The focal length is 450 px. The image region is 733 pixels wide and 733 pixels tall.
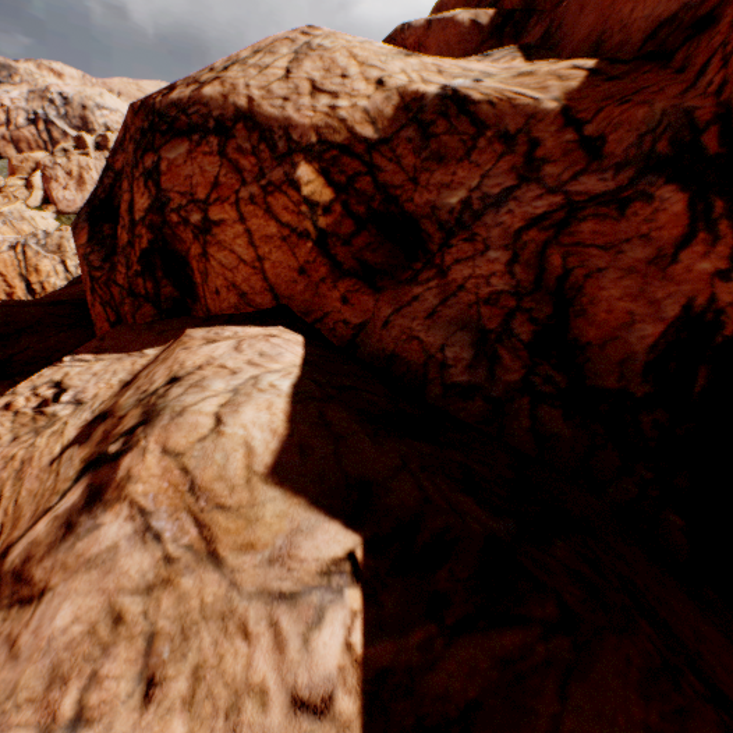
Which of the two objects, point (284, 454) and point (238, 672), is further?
point (284, 454)

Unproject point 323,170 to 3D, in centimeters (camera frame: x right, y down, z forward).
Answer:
(-88, -397, 892)

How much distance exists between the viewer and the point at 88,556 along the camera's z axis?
15.1 feet

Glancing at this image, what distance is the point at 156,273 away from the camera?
10664 mm

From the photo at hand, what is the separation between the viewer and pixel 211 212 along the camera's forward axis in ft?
31.2

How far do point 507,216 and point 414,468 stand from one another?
16.9ft

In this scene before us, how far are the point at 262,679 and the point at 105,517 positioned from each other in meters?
2.57

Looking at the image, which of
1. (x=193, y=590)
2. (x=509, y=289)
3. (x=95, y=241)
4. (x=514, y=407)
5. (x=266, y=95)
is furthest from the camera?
(x=95, y=241)

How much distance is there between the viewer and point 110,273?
12.2 metres

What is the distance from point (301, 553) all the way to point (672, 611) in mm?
3772

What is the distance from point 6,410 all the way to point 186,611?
6.48 metres

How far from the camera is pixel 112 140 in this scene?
52.9 metres

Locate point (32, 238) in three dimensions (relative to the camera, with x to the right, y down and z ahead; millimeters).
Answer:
(-31072, -11889, 39097)

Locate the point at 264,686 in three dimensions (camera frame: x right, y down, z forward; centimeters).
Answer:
(-88, 272, 378)

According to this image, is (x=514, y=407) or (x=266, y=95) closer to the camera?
(x=514, y=407)

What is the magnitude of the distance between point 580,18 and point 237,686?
1640 cm

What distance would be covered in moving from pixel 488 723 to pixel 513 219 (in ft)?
23.4

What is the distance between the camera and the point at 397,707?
3676mm

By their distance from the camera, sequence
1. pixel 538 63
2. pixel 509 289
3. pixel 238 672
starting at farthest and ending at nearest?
pixel 538 63, pixel 509 289, pixel 238 672

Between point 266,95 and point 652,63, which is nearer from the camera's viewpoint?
point 652,63

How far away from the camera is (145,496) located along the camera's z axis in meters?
5.06

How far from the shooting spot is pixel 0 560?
16.7 ft

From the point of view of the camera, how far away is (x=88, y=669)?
3880mm
